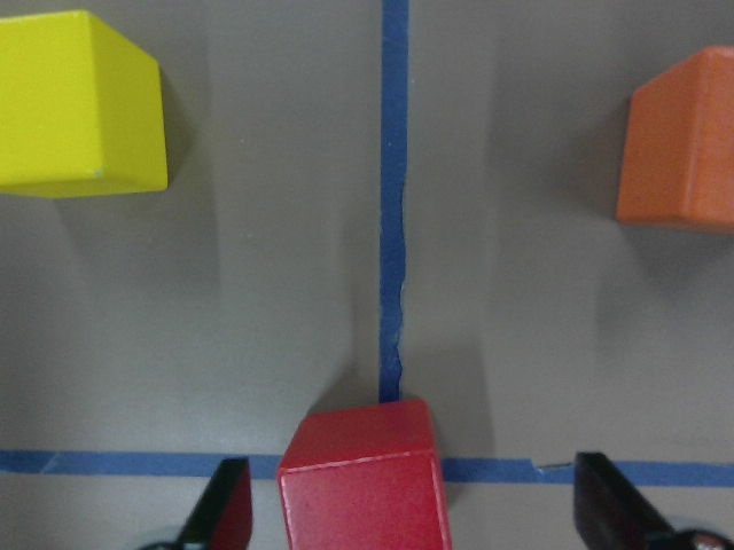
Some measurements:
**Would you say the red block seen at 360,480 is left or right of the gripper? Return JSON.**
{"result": "left"}

